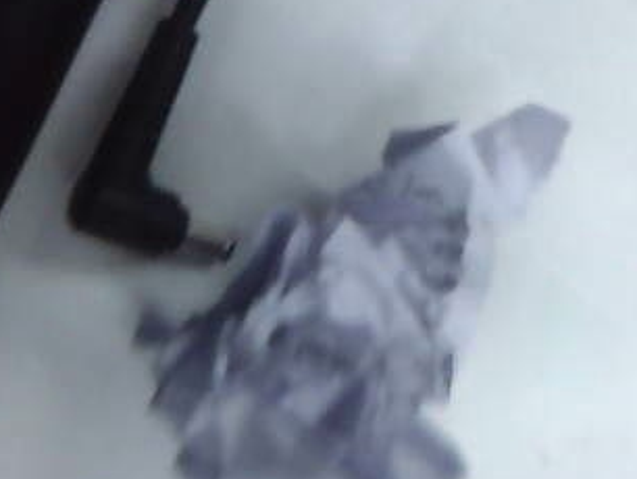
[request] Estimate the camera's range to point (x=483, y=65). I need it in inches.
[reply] 6.3 in
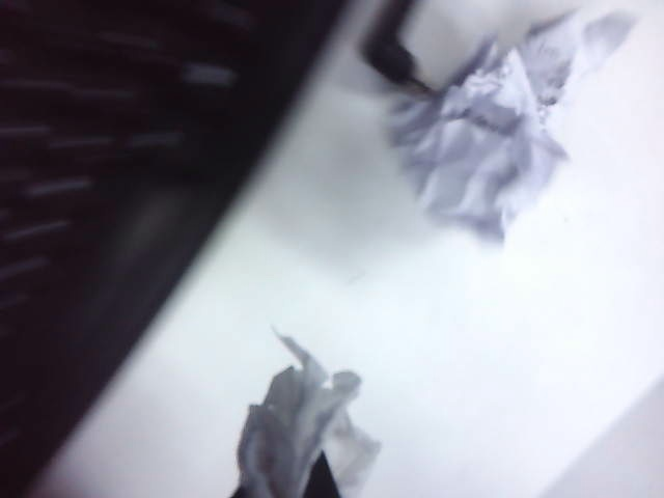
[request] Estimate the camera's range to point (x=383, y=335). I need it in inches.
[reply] 7.6 in
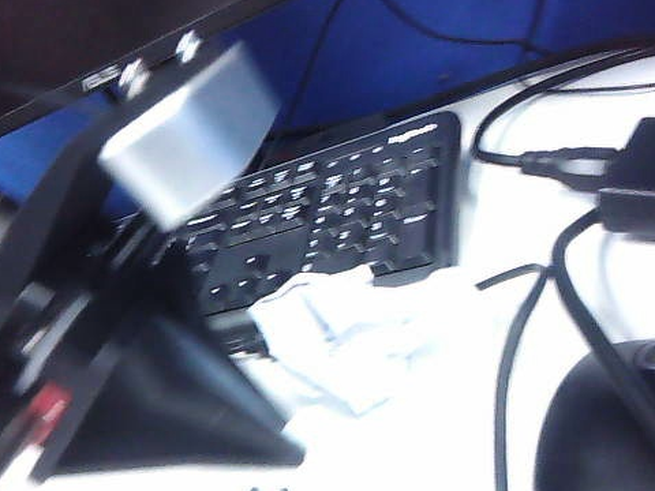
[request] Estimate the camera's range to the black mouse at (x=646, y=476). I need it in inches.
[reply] 5.8 in
